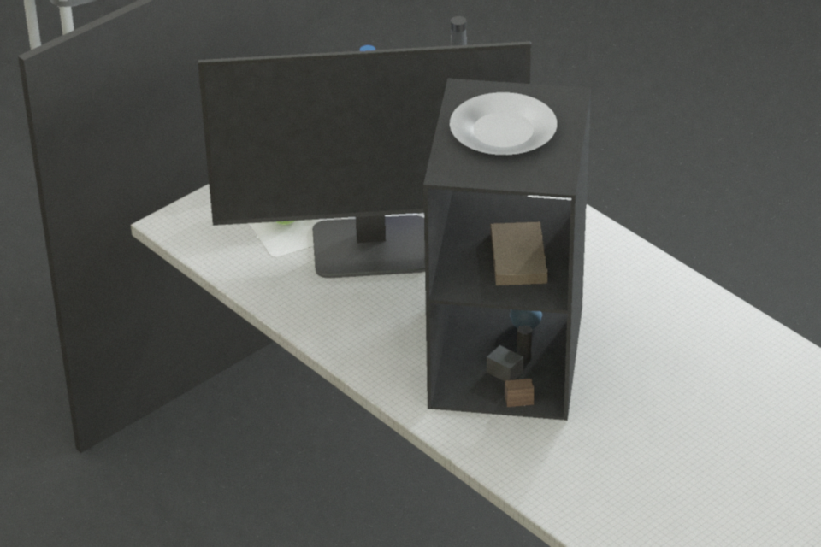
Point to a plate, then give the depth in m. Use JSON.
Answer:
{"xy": [503, 123], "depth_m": 3.867}

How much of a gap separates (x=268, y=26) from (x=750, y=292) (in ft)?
4.571

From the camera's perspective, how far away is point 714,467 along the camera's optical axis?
3.926 m

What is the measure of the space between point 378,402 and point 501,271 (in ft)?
1.134

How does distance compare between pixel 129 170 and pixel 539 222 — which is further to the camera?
pixel 129 170

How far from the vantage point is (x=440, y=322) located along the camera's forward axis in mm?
4101

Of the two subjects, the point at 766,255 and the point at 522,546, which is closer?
the point at 522,546

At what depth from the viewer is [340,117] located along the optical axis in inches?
165.54

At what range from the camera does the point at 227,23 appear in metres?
4.829

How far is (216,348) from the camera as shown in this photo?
5.301 metres

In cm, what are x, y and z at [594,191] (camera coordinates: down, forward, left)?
(-20.6, 586.3, -46.5)

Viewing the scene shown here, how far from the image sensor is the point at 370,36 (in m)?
6.435

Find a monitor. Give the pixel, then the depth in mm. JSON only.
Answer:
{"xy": [338, 144], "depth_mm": 4241}

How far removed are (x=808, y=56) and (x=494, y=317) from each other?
2.381 m

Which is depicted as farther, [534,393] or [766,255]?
[766,255]

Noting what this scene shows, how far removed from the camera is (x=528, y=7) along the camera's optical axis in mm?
6537

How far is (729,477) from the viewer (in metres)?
3.908

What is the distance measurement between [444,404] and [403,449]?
1.103m

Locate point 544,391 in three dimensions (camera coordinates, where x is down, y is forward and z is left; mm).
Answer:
(207, 4072, -234)
